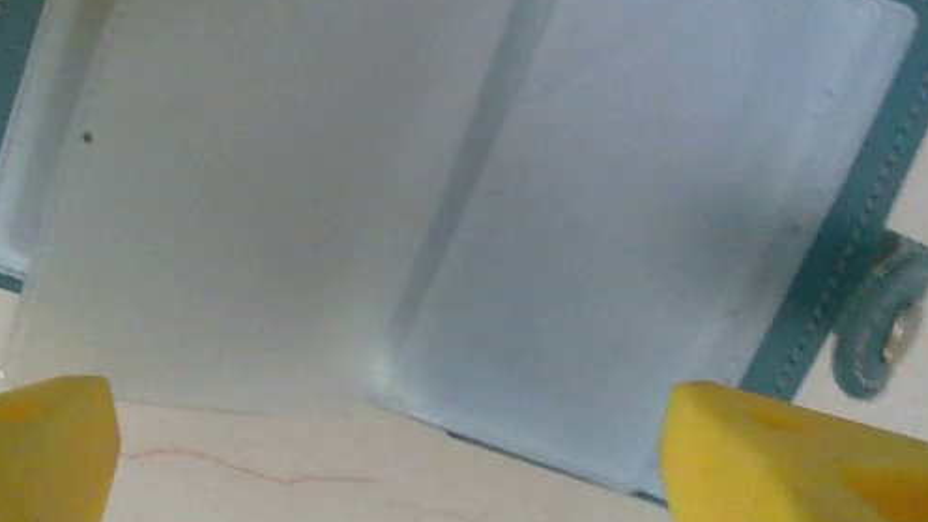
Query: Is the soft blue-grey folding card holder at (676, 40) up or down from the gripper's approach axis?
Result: up
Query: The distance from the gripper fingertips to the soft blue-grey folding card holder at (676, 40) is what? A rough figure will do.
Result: 8 centimeters
